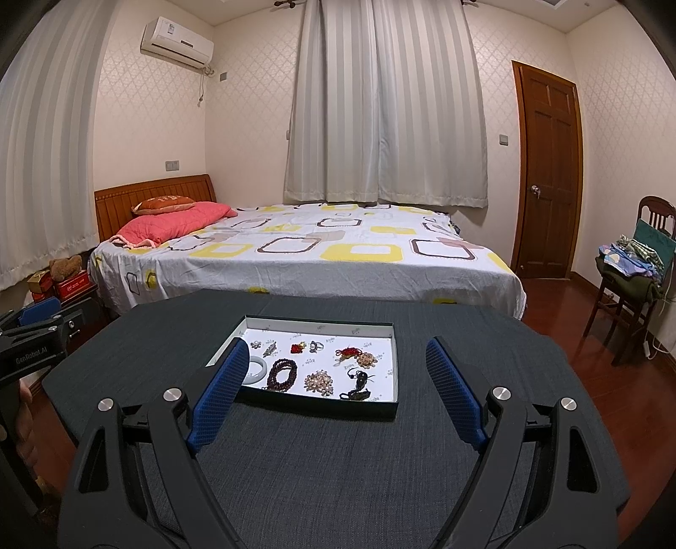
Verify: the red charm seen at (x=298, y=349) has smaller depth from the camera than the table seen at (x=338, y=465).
no
